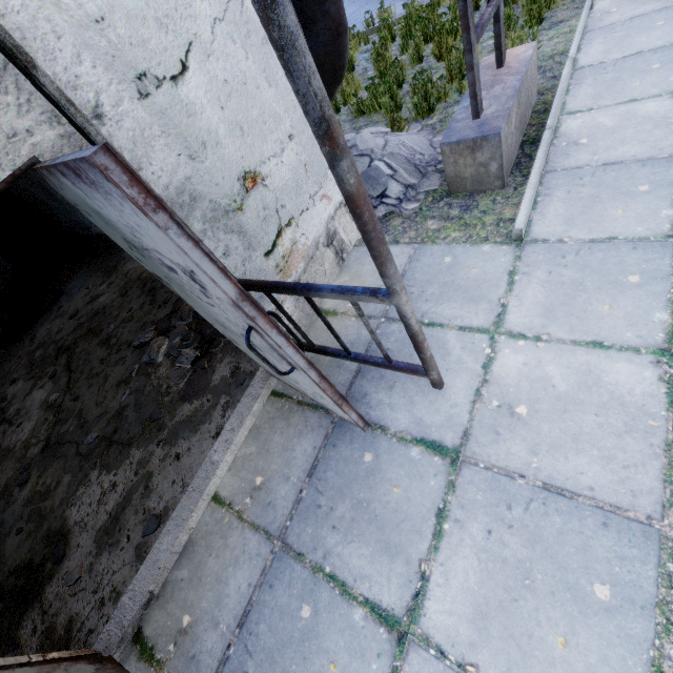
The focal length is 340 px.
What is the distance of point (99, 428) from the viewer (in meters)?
3.94

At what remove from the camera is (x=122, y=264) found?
22.3 feet

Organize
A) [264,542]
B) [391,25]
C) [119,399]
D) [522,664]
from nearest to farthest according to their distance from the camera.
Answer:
[522,664] < [264,542] < [119,399] < [391,25]

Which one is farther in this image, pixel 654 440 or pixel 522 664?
pixel 654 440

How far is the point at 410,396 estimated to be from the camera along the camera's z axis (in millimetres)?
2609

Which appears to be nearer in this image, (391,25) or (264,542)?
(264,542)

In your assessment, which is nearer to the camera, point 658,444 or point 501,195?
point 658,444

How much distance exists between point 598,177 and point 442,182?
152cm

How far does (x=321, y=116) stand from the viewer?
1094 mm

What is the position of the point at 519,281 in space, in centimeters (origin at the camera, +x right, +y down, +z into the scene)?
(152, -46, 278)

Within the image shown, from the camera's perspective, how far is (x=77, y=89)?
178cm

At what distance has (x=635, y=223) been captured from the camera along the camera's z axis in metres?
2.64

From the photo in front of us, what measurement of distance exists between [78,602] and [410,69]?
28.9 feet

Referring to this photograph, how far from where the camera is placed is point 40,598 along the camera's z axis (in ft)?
9.48

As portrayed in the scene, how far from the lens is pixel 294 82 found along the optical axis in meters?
1.04

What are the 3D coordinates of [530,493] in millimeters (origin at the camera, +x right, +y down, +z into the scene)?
(1124, 911, 1950)

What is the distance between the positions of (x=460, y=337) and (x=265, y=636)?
2446mm

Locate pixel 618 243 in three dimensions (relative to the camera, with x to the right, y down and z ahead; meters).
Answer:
(2.18, -0.72, 2.60)

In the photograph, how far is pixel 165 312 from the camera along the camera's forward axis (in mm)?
4855

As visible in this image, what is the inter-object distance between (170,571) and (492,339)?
309 cm

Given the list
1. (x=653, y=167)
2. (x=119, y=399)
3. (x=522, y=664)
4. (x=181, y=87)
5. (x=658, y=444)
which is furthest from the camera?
(x=119, y=399)

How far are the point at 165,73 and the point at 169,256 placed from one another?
1.53 meters

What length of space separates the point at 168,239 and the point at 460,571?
221 cm
